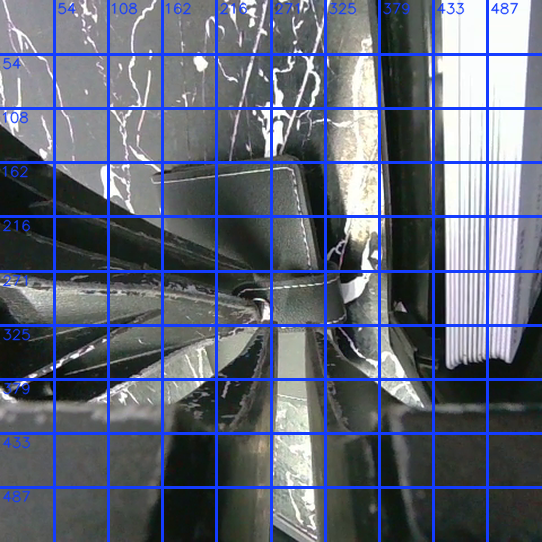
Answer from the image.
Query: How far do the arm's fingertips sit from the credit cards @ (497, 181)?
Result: 0.090 m.
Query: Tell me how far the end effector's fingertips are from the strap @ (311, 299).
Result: 0.015 m.
